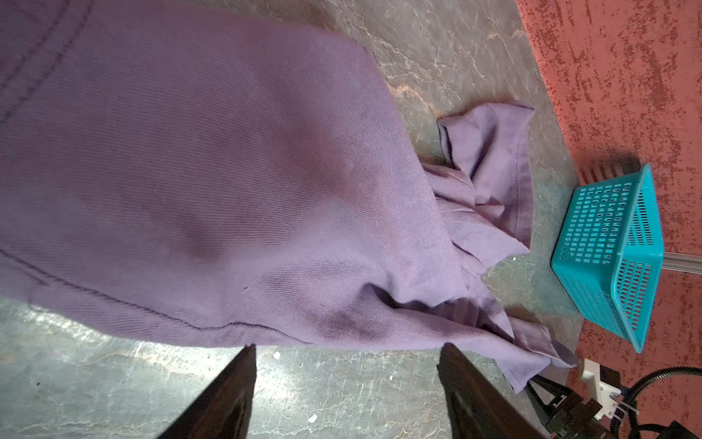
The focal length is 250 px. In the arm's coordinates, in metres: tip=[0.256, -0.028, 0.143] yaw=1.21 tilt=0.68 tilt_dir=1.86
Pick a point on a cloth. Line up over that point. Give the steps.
Cloth: at (225, 206)
Spot straight below the gripper: (275, 284)
Gap right in the image: about -0.032 m
Gap up in the image: about 0.053 m
Image right, in the arm's axes = (cos(yaw), sin(yaw)) = (cos(1.21), sin(1.21)) = (0.353, 0.936)
Image up, in the arm's axes = (-sin(yaw), cos(yaw)) = (-0.936, 0.353)
Move = gap right * image right + gap up * image up = -0.032 * (0.353, 0.936) + 0.053 * (-0.936, 0.353) = (-0.061, -0.011) m
Goal = tip + move = (0.256, -0.028) + (-0.061, -0.011) = (0.195, -0.039) m
Distance to move = sqrt((-0.061)^2 + (-0.011)^2) = 0.062 m
Lined up to begin with (within 0.02 m)? 0.062 >= 0.02, so no
